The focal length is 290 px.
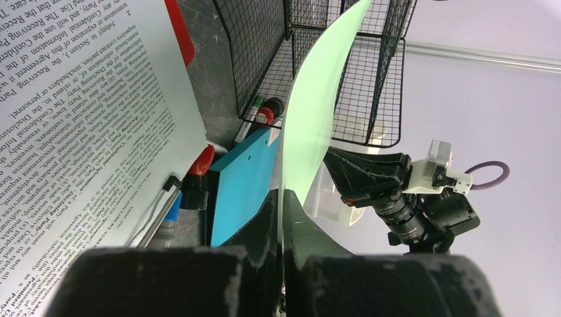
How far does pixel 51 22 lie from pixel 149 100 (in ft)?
0.26

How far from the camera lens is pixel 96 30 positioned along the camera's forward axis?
5.75 inches

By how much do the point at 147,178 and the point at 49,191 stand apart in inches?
3.07

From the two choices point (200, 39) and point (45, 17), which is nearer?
point (45, 17)

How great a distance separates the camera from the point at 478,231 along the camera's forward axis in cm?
81.1

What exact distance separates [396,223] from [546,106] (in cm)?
76.9

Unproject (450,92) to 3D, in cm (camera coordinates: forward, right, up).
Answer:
(90.0, 52.4, 21.1)

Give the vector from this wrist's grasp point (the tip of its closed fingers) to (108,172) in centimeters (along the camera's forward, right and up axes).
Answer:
(3.9, -11.5, 1.0)

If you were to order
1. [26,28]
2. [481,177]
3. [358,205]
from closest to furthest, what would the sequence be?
[26,28] → [358,205] → [481,177]

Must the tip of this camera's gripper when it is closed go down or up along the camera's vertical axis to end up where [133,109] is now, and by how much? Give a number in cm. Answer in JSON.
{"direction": "up", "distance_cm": 5.2}

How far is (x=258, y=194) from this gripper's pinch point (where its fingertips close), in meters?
0.47

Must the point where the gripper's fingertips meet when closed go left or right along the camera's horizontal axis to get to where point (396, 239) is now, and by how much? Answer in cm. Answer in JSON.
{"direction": "right", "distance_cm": 18.1}

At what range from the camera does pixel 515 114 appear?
2.786 feet

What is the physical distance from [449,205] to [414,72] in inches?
26.14

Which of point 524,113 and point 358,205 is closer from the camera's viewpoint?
point 358,205

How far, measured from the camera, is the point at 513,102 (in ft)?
2.81

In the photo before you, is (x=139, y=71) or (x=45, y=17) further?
(x=139, y=71)

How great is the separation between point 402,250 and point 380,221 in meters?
0.10

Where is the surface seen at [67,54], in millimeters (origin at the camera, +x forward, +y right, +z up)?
(136, -105, 51)

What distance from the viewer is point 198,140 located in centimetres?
28.5

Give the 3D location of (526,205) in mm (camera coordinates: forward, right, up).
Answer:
(798, 681, -131)

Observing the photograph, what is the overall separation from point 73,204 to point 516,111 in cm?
108.1

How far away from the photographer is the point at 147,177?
22.8 centimetres

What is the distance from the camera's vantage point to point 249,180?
0.51 m

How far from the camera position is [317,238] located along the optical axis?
0.08 meters

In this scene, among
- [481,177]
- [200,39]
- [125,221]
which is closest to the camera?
[125,221]

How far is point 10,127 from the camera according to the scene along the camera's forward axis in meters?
0.12
